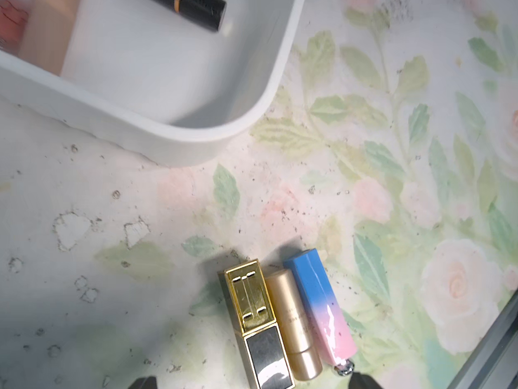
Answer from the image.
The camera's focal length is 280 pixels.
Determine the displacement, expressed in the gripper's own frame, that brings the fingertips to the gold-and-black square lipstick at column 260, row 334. 5 mm right, 40 mm down, 56 mm forward.
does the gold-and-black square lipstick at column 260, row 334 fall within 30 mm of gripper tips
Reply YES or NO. NO.
